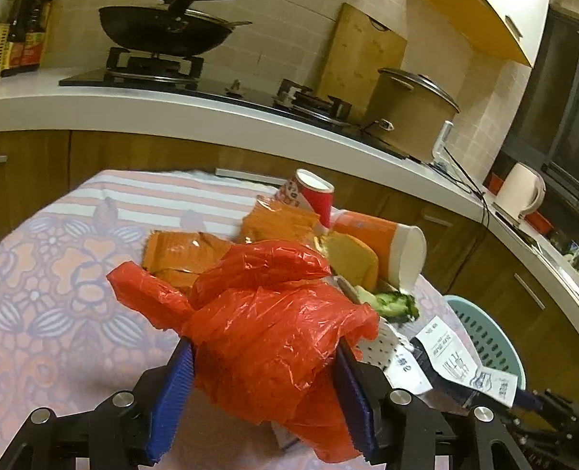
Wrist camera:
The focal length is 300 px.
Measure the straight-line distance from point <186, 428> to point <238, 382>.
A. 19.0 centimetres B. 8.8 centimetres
B. 8.8 centimetres
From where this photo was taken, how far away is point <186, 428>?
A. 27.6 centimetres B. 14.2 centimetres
B. 14.2 centimetres
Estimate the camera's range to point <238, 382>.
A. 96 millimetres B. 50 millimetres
A. 96 millimetres
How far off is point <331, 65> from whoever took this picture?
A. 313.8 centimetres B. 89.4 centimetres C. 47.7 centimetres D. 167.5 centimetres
B. 89.4 centimetres
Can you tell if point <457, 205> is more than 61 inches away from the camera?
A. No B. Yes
A. No
